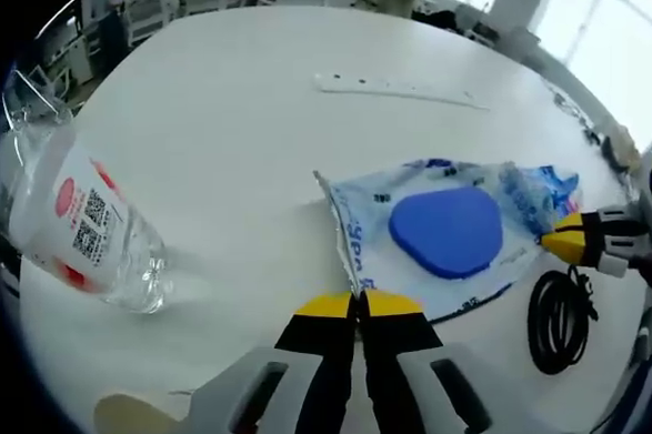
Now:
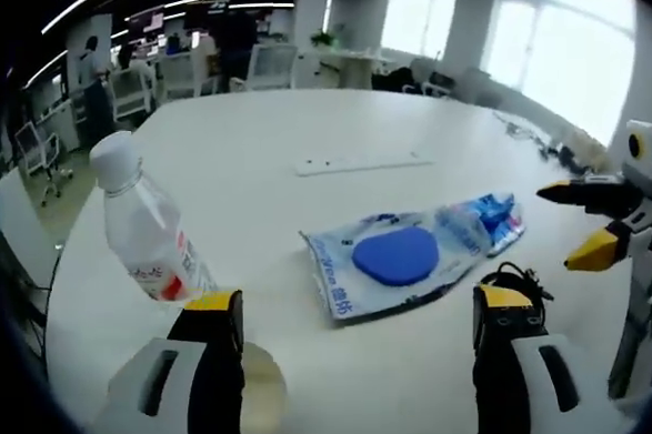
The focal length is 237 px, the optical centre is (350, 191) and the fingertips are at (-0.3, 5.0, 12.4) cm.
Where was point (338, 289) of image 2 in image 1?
[365, 279]
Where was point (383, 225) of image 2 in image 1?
[435, 177]
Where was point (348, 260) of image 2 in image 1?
[382, 228]
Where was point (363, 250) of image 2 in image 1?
[405, 214]
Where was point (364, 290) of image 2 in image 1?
[404, 281]
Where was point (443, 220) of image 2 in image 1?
[510, 184]
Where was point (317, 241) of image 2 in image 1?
[340, 193]
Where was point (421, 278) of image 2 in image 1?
[480, 269]
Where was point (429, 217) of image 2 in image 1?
[493, 175]
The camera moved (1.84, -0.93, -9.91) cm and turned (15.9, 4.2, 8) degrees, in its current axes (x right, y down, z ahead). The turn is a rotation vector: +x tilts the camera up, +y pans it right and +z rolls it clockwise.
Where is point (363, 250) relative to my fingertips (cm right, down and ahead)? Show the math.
In image 1: (405, 214)
Lens distortion: small
With the camera's turn undone = (405, 214) rotated by (-15.9, -4.2, -8) degrees = (397, 276)
Parallax in x = 397 - 363 = 34 px
Pixels from centre = 397 - 350 = 47 px
Depth = (focal length * move right - pixels from centre * move ahead) / parallax = (237 * 1.84 - 47 * (-9.91)) / 34 = (436.08 - (-465.77)) / 34 = 901.85 / 34 = 26.5 cm
Right of the camera ≈ 1.6 cm
Down from the camera ≈ 6.7 cm
Offset = (right, down, depth) - fingertips = (1.6, 6.7, 26.5) - (-0.3, 5.0, 12.4) = (1.9, 1.7, 14.1) cm
If I closed now, would that point be between the fingertips? no
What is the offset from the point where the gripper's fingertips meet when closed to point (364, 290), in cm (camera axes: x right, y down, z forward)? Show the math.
In image 1: (404, 281)
Lens distortion: small
With the camera's turn undone = (404, 281) rotated by (-15.9, -4.2, -8) degrees = (412, 356)
Parallax in y = 356 - 290 = 66 px
Pixels from centre = 356 - 191 = 165 px
Depth = (focal length * move down - pixels from centre * move ahead) / parallax = (237 * (-0.93) - 165 * (-9.91)) / 66 = (-220.41 - (-1635.15)) / 66 = 1414.74 / 66 = 21.4 cm
Right of the camera ≈ 1.4 cm
Down from the camera ≈ 9.5 cm
Offset = (right, down, depth) - fingertips = (1.4, 9.5, 21.4) - (-0.3, 5.0, 12.4) = (1.7, 4.5, 9.0) cm
If I closed now, would that point be between the fingertips? no
